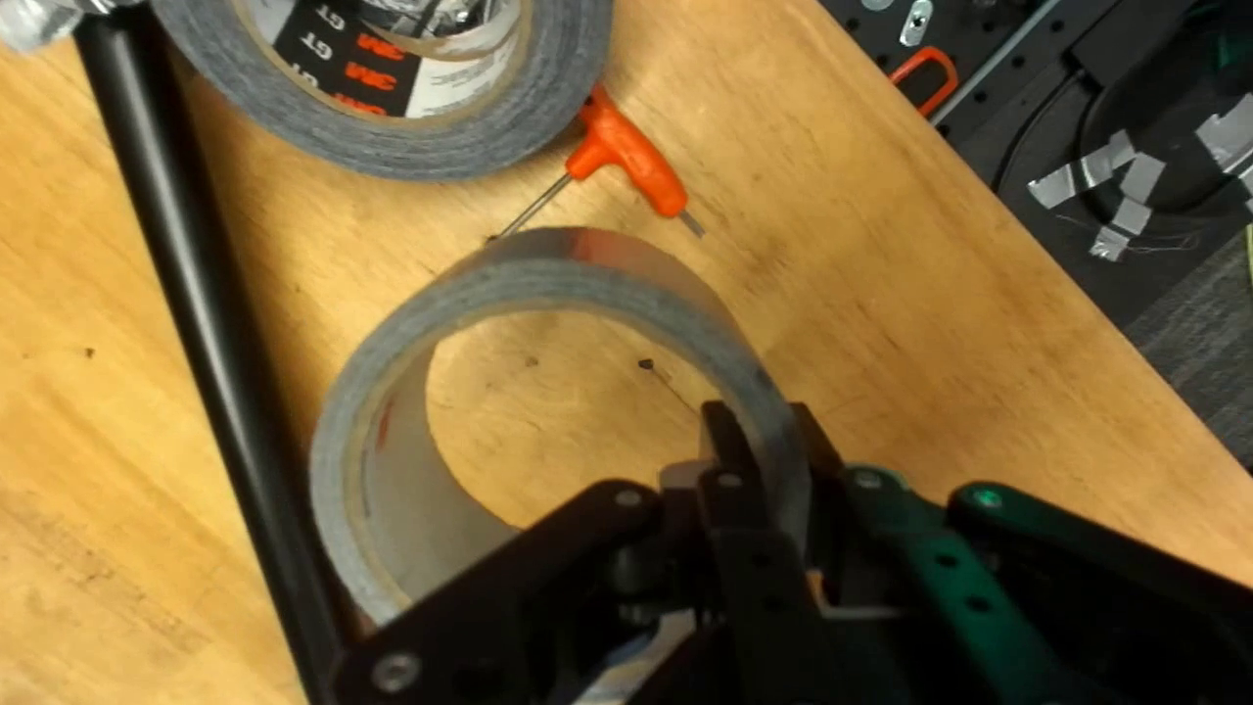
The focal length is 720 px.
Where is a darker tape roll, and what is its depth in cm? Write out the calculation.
Pixel: (391, 146)
Endpoints: (218, 91), (590, 91)
Size in the image = 590 − 218 = 372 px
True size ≈ 11.5 cm
Distance from the camera = focal length × true size ÷ size in the image = 720 × 11.5 ÷ 372 = 22.3 cm
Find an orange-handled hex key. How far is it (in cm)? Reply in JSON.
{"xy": [631, 161], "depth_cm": 26.9}
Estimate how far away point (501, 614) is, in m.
0.093
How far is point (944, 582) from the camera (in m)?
0.093
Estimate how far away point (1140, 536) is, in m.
0.301
